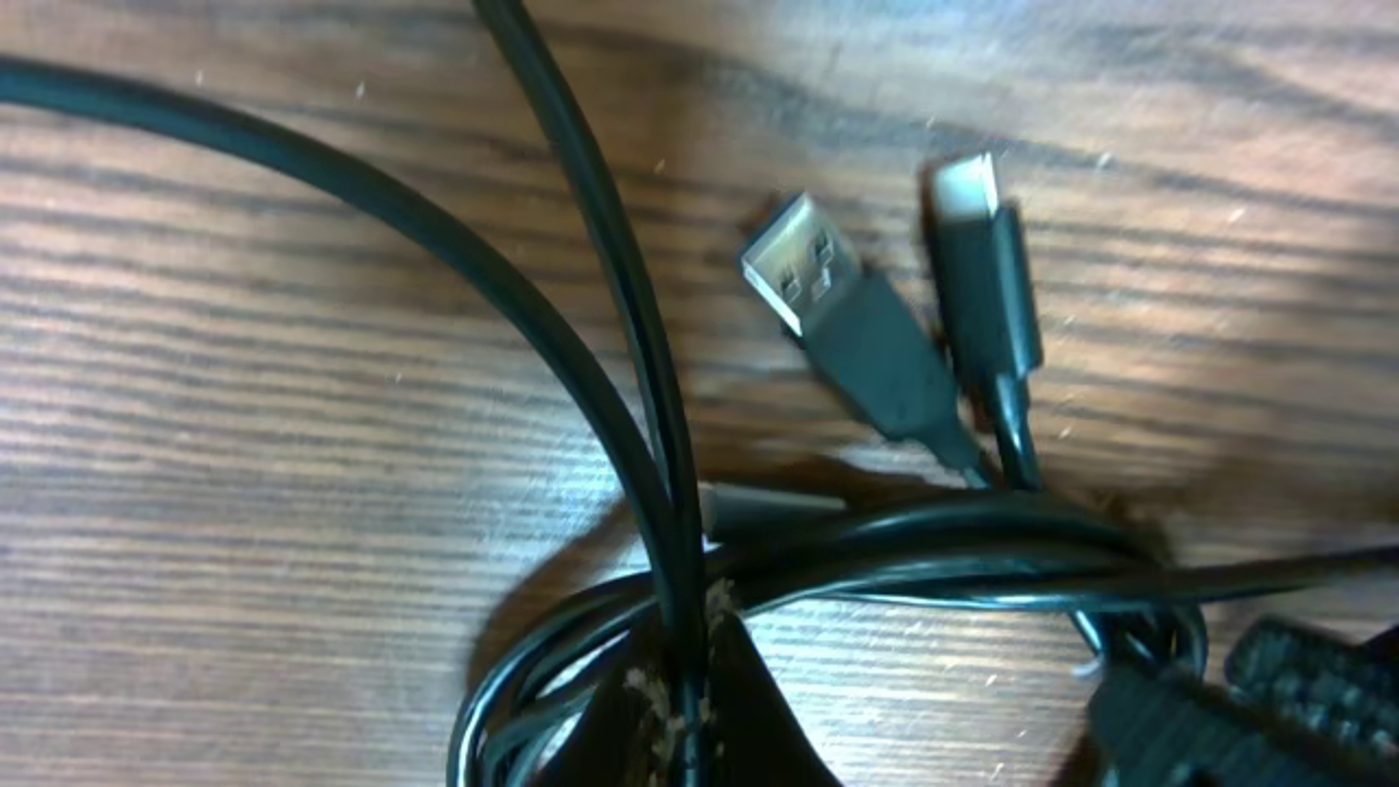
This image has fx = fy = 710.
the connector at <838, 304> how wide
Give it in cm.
1.4 cm
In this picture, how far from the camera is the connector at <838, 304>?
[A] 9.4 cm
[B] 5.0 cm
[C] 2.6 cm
A
